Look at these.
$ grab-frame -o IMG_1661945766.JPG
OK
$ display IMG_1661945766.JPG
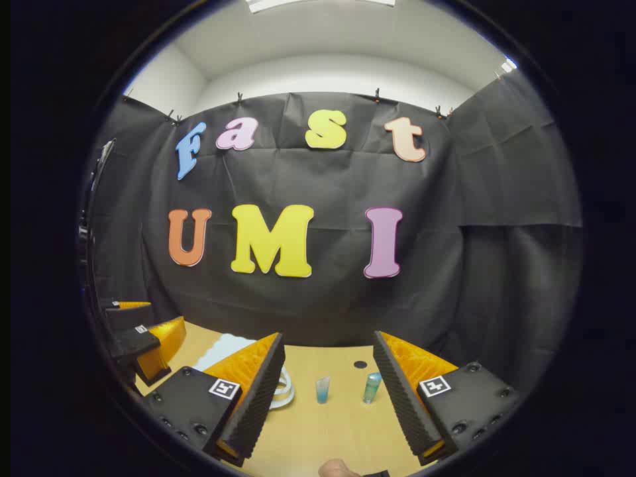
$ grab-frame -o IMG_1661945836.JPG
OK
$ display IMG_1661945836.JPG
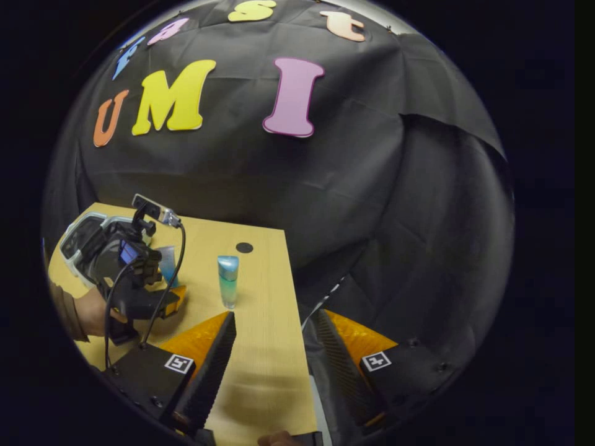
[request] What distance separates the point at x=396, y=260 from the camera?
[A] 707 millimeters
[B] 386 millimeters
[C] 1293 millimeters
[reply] A
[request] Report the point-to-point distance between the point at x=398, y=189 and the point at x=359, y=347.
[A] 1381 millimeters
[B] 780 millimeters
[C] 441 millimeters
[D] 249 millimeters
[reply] B
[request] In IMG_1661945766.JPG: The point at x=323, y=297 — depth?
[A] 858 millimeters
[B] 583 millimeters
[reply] A
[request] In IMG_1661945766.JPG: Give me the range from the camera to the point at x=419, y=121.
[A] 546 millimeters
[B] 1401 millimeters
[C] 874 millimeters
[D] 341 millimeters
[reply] C
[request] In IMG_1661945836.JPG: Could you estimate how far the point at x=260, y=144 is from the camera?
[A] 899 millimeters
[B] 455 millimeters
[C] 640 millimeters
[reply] C
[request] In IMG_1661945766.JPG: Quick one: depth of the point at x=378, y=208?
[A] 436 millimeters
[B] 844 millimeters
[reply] B
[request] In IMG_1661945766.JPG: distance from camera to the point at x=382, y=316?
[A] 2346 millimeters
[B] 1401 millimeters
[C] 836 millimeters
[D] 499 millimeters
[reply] C
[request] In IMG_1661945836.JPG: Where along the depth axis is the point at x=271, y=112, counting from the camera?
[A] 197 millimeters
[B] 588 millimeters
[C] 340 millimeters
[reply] B
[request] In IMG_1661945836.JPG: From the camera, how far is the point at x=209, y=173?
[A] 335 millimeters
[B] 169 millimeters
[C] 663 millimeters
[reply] C
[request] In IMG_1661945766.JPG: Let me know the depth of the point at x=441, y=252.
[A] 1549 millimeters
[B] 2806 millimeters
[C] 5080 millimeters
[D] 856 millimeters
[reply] D
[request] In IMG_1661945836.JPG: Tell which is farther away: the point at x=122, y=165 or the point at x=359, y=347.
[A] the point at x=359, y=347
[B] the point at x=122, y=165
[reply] B
